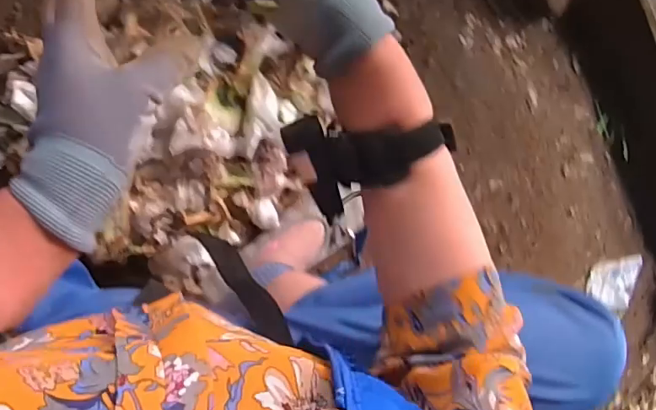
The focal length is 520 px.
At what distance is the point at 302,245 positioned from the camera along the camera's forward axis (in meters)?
0.630

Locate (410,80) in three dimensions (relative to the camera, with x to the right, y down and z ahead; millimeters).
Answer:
(54, -76, 317)

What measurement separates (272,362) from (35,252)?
0.423 feet

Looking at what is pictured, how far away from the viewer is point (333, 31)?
0.307 metres

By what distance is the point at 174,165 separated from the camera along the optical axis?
525mm

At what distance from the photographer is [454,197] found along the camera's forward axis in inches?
13.18

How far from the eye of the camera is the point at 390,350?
1.133ft

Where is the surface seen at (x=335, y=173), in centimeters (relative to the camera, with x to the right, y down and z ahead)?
(0.5, -2.1, 34.8)

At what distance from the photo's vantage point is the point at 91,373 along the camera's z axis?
17.5 centimetres

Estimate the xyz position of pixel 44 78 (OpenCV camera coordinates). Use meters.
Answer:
(-0.143, -0.068, 0.234)

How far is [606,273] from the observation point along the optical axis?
1.135m

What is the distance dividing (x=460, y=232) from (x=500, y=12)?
1.708 ft

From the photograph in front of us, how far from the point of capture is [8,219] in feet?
0.719

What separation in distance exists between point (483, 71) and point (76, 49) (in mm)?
629

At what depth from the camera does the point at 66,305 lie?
32.5 centimetres
